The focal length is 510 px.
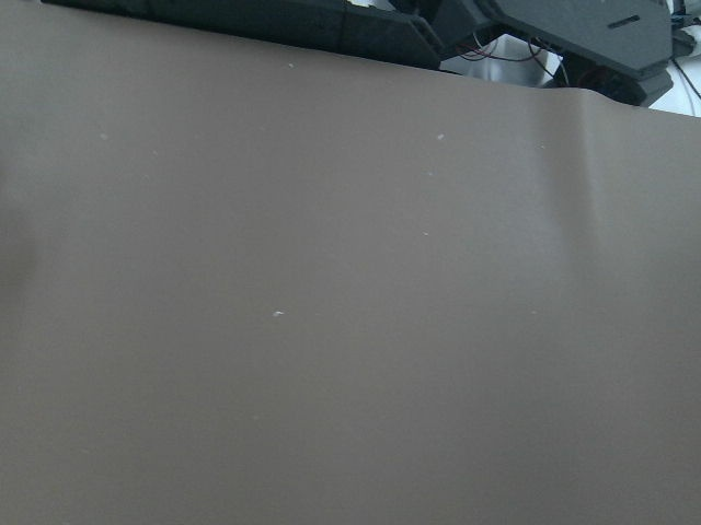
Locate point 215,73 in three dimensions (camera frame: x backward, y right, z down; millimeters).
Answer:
(-504, -134, -190)

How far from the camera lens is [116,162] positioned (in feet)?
1.538

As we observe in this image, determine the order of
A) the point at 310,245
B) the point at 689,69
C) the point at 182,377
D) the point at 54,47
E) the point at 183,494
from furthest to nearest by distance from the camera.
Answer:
the point at 689,69
the point at 54,47
the point at 310,245
the point at 182,377
the point at 183,494

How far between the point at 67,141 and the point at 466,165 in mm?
376

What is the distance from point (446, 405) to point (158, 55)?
1.415 feet

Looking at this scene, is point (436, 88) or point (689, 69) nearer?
point (436, 88)

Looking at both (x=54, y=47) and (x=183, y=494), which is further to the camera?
(x=54, y=47)

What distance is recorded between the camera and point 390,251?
464 millimetres

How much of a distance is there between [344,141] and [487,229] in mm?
161

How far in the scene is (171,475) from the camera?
394mm

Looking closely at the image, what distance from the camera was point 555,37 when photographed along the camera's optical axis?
0.535 m

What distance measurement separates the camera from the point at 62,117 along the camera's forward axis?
1.566 ft

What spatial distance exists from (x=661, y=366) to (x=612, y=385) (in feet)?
0.165

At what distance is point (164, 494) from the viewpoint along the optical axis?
1.277 ft

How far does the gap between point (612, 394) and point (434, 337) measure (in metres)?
0.162

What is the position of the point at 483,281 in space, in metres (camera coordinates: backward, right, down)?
(-0.462, 0.120, 0.015)

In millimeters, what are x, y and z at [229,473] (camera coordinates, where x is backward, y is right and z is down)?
(-397, -95, 162)

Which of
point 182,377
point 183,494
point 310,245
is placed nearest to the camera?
point 183,494

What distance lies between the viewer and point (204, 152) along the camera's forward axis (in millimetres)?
479

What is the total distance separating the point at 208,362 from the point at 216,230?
11.8 cm

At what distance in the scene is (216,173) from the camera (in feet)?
1.553

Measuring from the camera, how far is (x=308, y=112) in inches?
19.70

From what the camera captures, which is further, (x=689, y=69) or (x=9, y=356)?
(x=689, y=69)
